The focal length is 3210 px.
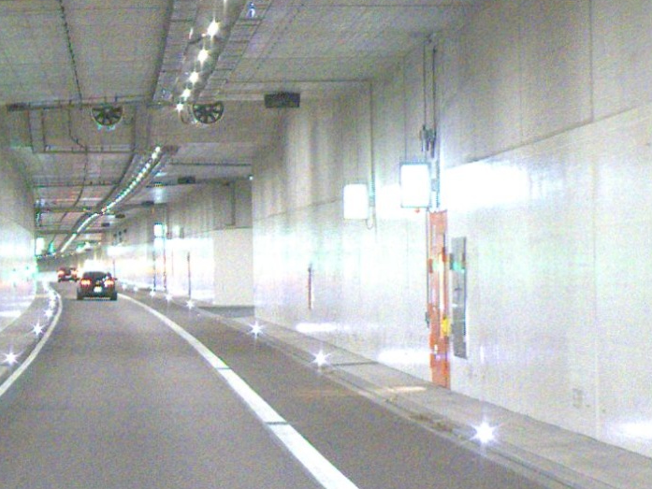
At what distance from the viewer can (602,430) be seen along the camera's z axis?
30.5 metres

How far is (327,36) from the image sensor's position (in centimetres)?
4839

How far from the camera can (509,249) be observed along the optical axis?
134 feet

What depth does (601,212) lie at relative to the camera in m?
31.9

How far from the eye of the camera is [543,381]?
1455 inches

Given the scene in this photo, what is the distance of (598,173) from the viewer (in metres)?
32.4
